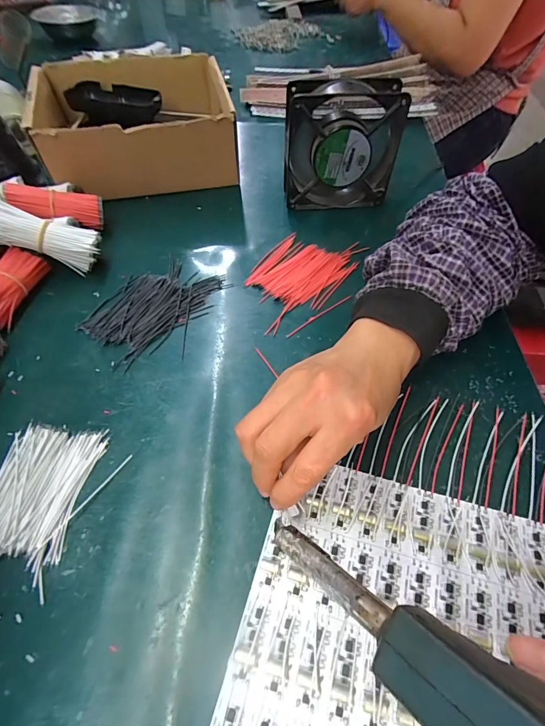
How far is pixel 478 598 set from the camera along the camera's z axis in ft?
0.71

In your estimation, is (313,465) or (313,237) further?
(313,237)

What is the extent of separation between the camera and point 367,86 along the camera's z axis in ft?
1.23

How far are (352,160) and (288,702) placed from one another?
0.47 m

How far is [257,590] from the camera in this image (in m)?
0.22

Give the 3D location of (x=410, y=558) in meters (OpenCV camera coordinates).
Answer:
(0.089, 0.126, 0.230)

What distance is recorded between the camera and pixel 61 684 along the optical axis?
19.5 cm

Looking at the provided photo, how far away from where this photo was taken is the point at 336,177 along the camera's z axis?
0.42m

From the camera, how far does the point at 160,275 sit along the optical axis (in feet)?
1.24

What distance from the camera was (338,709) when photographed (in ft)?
0.61

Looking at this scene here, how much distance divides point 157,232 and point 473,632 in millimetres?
457

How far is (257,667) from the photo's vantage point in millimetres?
197

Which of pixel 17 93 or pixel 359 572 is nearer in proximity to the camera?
pixel 359 572

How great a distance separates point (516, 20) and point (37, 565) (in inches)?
42.96

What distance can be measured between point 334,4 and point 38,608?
1285mm

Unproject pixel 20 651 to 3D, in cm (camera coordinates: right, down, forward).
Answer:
(-14.2, 16.3, 20.3)

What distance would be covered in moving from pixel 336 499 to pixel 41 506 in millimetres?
200

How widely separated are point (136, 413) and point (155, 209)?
0.941 feet

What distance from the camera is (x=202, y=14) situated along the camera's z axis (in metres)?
1.22

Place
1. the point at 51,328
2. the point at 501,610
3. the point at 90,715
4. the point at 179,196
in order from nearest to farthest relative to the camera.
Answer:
the point at 90,715 < the point at 501,610 < the point at 51,328 < the point at 179,196

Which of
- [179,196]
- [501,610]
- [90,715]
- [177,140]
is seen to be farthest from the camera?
[179,196]

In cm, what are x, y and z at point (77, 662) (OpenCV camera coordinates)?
(-10.9, 16.7, 20.0)

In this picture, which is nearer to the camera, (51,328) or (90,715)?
(90,715)
